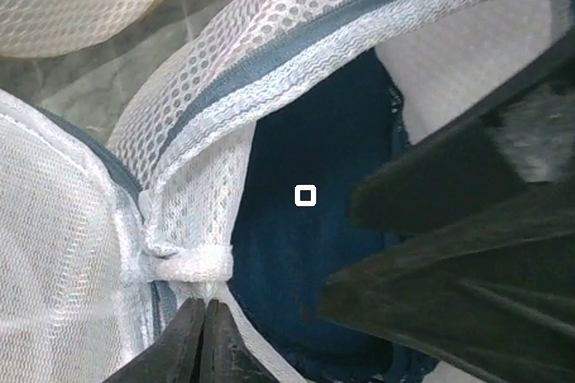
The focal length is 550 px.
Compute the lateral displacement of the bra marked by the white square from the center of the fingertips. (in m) right: 0.035
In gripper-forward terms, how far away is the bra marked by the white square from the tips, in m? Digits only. 0.074
